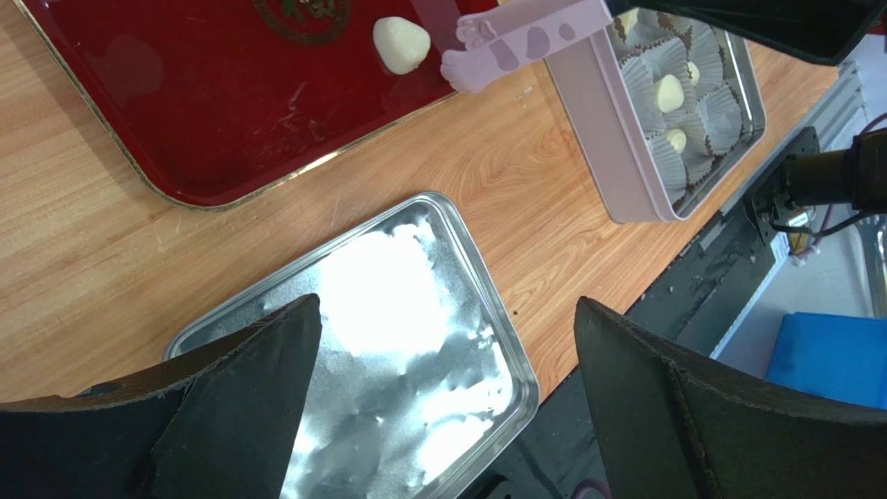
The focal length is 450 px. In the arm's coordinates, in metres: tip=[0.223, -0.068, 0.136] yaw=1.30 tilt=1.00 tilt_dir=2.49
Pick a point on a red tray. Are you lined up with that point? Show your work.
Red tray: at (232, 91)
Going straight down, the gripper lands at: (335, 290)
Error right in the image: about -0.057 m
Error up in the image: about 0.104 m
Image right, in the arm's axes = (cos(yaw), sin(yaw)) = (cos(1.30), sin(1.30)) = (0.267, 0.964)
Image up, in the arm's axes = (-sin(yaw), cos(yaw)) = (-0.964, 0.267)
Move = error right * image right + error up * image up = -0.057 * (0.267, 0.964) + 0.104 * (-0.964, 0.267) = (-0.115, -0.027) m
New position = tip + move = (0.223, -0.068) + (-0.115, -0.027) = (0.108, -0.095) m
Length of the move = sqrt((-0.115)^2 + (-0.027)^2) = 0.118 m
Lined up (within 0.02 m)? 0.118 >= 0.02, so no
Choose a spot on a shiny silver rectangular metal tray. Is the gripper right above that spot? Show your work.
Shiny silver rectangular metal tray: at (423, 390)
Going straight down, the gripper lands at: (335, 290)
Error right in the image: about 0.060 m
Error up in the image: about -0.066 m
Image right, in the arm's axes = (cos(yaw), sin(yaw)) = (cos(1.30), sin(1.30)) = (0.267, 0.964)
Image up, in the arm's axes = (-sin(yaw), cos(yaw)) = (-0.964, 0.267)
Move = error right * image right + error up * image up = 0.060 * (0.267, 0.964) + (-0.066) * (-0.964, 0.267) = (0.080, 0.040) m
New position = tip + move = (0.223, -0.068) + (0.080, 0.040) = (0.303, -0.028) m
Length of the move = sqrt(0.080^2 + 0.040^2) = 0.089 m
Lined up (within 0.02 m)? 0.089 >= 0.02, so no
